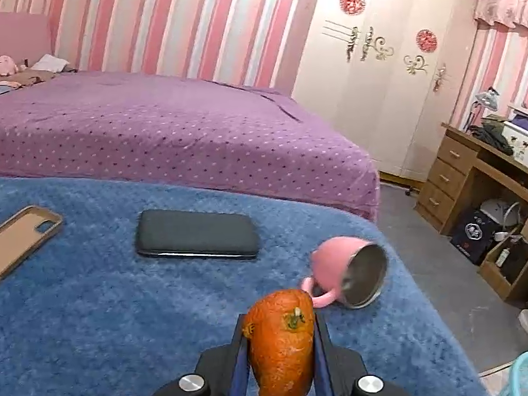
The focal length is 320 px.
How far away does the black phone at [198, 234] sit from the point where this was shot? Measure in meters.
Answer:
0.38 m or so.
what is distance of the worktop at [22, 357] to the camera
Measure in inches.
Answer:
Depth: 8 in.
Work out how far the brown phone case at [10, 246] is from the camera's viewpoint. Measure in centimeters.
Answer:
Roughly 27 cm from the viewpoint.
